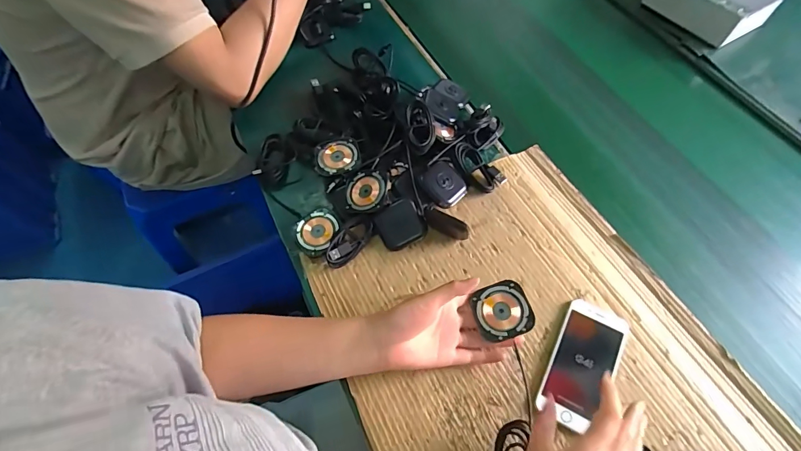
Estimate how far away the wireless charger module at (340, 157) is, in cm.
55.3
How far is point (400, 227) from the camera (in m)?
0.505
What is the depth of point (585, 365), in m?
0.439
